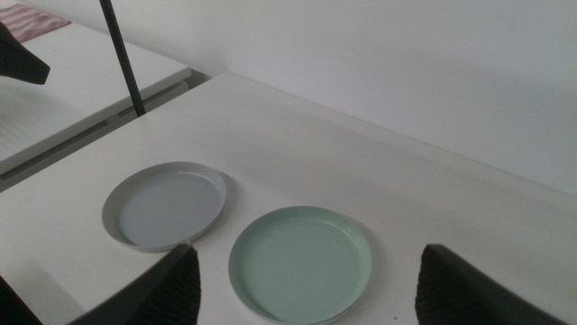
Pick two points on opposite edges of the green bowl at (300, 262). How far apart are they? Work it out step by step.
Physical span ~ 18.5 cm
Edges: (228, 265), (372, 265)
Span in the image = 372 - 228 = 144 px
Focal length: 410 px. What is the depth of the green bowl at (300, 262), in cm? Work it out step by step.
Distance from the camera = focal length * physical span / span in the image = 410 * 18.5 / 144 = 52.7 cm
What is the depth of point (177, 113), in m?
0.856
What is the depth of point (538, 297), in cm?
48.2
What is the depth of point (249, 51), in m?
0.902
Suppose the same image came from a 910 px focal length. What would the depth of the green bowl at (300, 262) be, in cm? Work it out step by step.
Distance from the camera = focal length * physical span / span in the image = 910 * 18.5 / 144 = 116.9 cm
